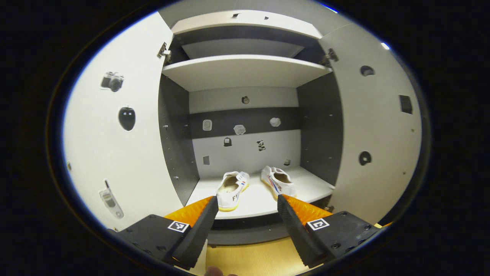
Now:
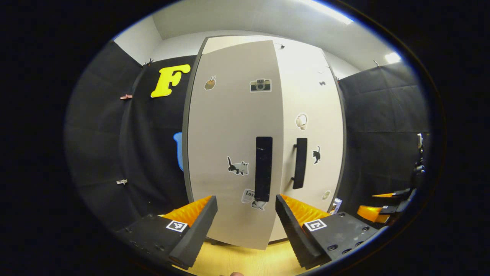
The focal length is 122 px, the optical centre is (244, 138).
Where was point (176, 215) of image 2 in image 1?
on the gripper
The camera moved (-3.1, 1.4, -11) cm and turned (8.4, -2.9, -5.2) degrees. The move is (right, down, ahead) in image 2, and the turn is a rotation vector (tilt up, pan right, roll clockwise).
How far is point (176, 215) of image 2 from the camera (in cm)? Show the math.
Match in image 1: it moves with the camera, so can't triangulate
Estimated depth ≈ 8.2 cm
